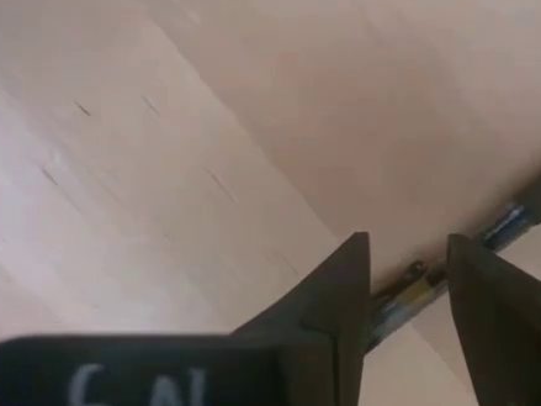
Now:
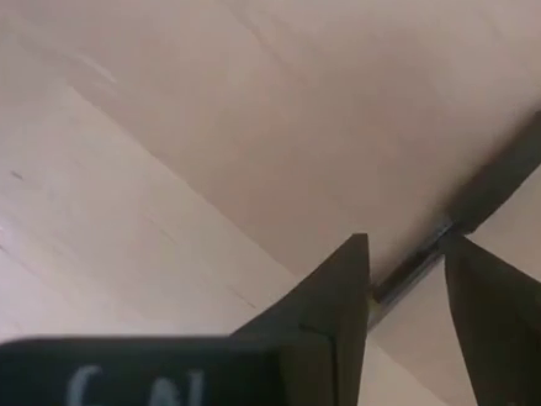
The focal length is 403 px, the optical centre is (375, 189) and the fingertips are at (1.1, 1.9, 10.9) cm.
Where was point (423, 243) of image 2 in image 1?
[492, 226]
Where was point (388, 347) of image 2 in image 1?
[429, 334]
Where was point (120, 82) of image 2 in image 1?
[205, 26]
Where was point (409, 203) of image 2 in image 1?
[481, 185]
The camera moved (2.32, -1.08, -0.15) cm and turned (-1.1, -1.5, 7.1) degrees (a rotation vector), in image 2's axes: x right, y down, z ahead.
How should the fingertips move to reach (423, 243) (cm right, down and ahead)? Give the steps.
Same point in image 1: (492, 226)
Lens distortion: small
With the camera's turn undone = (492, 226) rotated by (1.1, 1.5, -7.1) degrees = (507, 203)
Shift in x = 507 − 423 = 84 px
Pixels from centre = 507 − 375 = 132 px
Depth = (focal length × move right − pixels from centre × move ahead) ÷ shift = (403 × 2.32 − 132 × (-0.15)) ÷ 84 = (934.96 − (-19.8)) ÷ 84 = 954.76 ÷ 84 = 11.4 cm
Right of the camera = (x − centre x) × depth ÷ focal length = (423 − 375) × 11.4 ÷ 403 = 1.4 cm
Down from the camera = (y − centre y) × depth ÷ focal length = (243 − 189) × 11.4 ÷ 403 = 1.5 cm
From the fingertips = (right, down, depth) − fingertips = (1.4, 1.5, 11.4) − (1.1, 1.9, 10.9) = (0.3, -0.4, 0.5) cm
Between the fingers? maybe
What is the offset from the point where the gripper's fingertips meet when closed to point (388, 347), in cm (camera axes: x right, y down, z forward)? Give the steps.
Same point in image 1: (429, 334)
Lens distortion: small
With the camera's turn undone = (429, 334) rotated by (1.1, 1.5, -7.1) degrees = (456, 318)
Shift in x = 456 − 388 = 68 px
Pixels from centre = 456 − 375 = 81 px
Depth = (focal length × move right − pixels from centre × move ahead) ÷ shift = (403 × 2.32 − 81 × (-0.15)) ÷ 68 = (934.96 − (-12.15)) ÷ 68 = 947.11 ÷ 68 = 13.9 cm
Right of the camera = (x − centre x) × depth ÷ focal length = (388 − 375) × 13.9 ÷ 403 = 0.4 cm
Down from the camera = (y − centre y) × depth ÷ focal length = (347 − 189) × 13.9 ÷ 403 = 5.4 cm
From the fingertips = (right, down, depth) − fingertips = (0.4, 5.4, 13.9) − (1.1, 1.9, 10.9) = (-0.7, 3.5, 3.0) cm
Between the fingers? no
